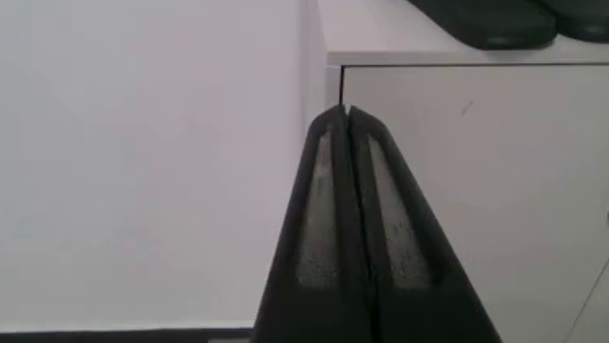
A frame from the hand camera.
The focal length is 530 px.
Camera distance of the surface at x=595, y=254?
About 37.3 cm
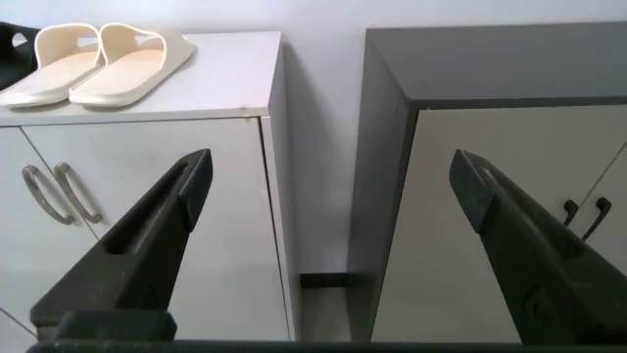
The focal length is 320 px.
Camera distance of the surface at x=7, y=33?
About 40.9 cm
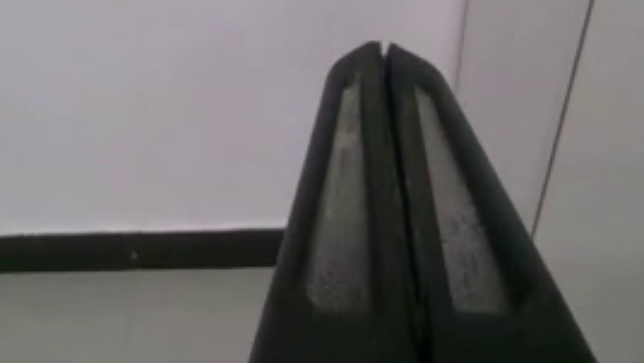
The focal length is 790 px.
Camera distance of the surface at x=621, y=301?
About 59.4 cm
